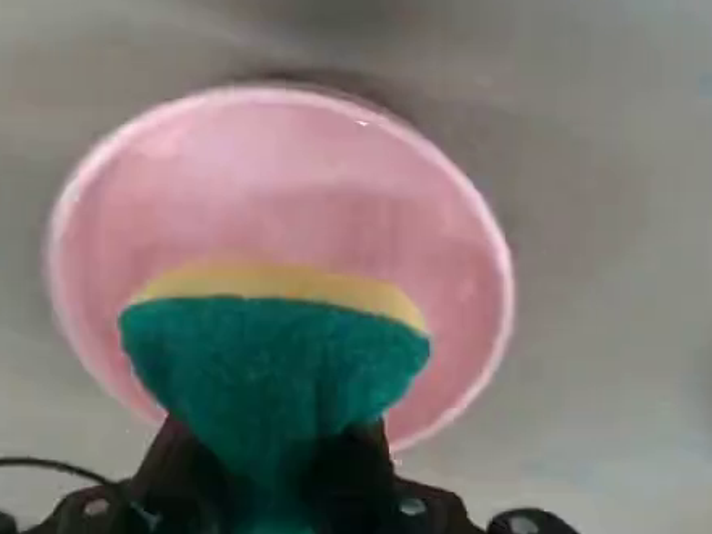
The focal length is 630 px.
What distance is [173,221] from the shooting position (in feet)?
0.692

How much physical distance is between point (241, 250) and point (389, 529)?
0.451 ft

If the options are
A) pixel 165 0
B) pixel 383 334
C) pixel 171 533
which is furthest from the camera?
pixel 165 0

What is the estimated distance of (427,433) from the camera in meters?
0.206

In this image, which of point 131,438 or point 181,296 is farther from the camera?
point 131,438

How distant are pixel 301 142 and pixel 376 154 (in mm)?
25

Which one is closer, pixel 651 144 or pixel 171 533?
pixel 171 533

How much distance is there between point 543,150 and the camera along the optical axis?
0.210 m

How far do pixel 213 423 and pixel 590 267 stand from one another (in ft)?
0.535

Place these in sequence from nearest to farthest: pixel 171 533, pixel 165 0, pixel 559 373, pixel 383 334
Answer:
1. pixel 171 533
2. pixel 383 334
3. pixel 165 0
4. pixel 559 373

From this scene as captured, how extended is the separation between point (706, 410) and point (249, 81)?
9.12 inches

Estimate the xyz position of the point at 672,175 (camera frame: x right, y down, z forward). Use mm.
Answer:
(106, -31, 214)

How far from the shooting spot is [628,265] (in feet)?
0.771

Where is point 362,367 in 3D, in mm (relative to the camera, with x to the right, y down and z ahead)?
(1, 20, 127)

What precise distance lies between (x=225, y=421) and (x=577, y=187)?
150 millimetres

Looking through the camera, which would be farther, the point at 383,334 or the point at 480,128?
the point at 480,128

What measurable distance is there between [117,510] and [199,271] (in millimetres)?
51

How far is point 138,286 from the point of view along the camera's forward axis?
0.693ft

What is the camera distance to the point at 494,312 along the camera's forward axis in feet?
0.600

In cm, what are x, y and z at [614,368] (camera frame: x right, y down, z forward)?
(10.5, 4.1, 26.3)

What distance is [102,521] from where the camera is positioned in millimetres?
97

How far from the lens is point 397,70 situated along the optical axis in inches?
7.69

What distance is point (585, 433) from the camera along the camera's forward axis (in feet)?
0.934
